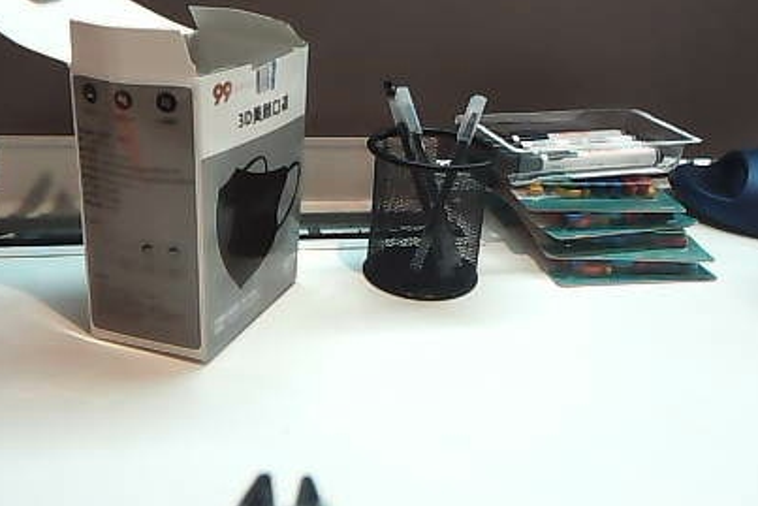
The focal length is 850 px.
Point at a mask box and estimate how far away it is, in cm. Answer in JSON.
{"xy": [189, 115], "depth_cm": 44.6}
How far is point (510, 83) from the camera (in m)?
0.778
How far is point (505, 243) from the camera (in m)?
0.682
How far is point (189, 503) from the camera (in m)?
0.386
